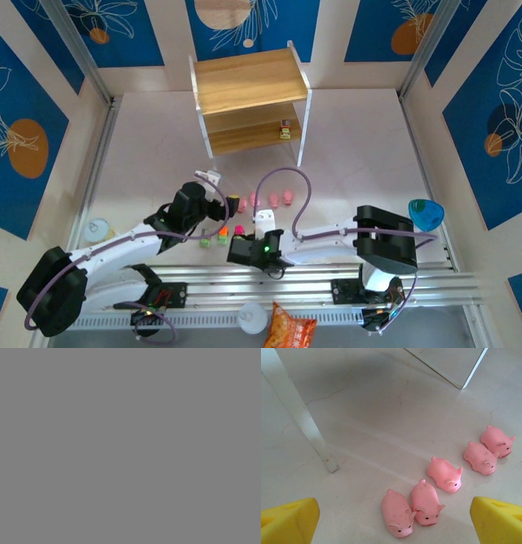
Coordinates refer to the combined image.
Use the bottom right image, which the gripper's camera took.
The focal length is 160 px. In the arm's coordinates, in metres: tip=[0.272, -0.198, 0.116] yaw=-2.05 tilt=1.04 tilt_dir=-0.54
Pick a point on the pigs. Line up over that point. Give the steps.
Pigs: pixel (424, 503)
Where the gripper would land: (385, 525)
Offset right in the picture ≈ 0.041 m
Offset up in the picture ≈ 0.021 m
Picture right, in the arm's axes = (cos(yaw), sin(yaw)) = (cos(-2.05), sin(-2.05)) = (-0.461, -0.887)
Picture up, in the arm's axes = (-sin(yaw), cos(yaw)) = (0.887, -0.461)
Move = offset right · picture right + offset up · picture up = 0.041 · (-0.461, -0.887) + 0.021 · (0.887, -0.461) = (0.000, -0.046) m
Target = tip + move = (0.272, -0.198) + (0.000, -0.046) = (0.272, -0.244) m
Length of the move = √(0.000² + (-0.046)²) = 0.046 m
Lined up before moving (within 0.02 m)? 0.046 ≥ 0.02, so no
